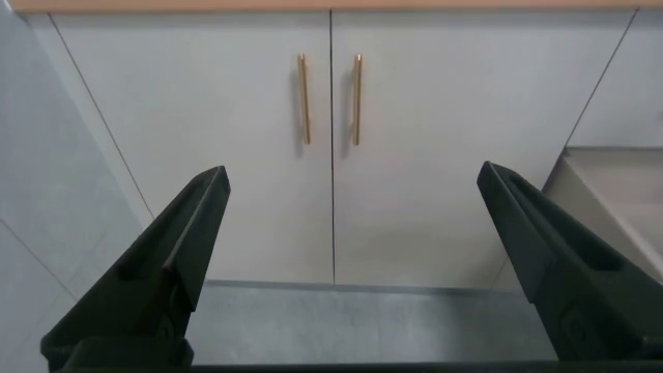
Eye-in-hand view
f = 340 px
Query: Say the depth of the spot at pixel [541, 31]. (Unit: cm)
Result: about 45.6 cm
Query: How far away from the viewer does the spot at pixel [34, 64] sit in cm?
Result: about 50.0 cm
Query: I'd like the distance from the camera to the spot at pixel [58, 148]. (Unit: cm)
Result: about 54.2 cm
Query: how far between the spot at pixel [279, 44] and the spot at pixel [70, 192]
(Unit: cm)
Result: about 43.9 cm
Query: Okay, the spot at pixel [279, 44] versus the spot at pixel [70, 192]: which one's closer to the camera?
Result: the spot at pixel [279, 44]
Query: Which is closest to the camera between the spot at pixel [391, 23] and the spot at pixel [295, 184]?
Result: the spot at pixel [391, 23]
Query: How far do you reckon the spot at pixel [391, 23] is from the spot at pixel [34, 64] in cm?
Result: about 53.9 cm
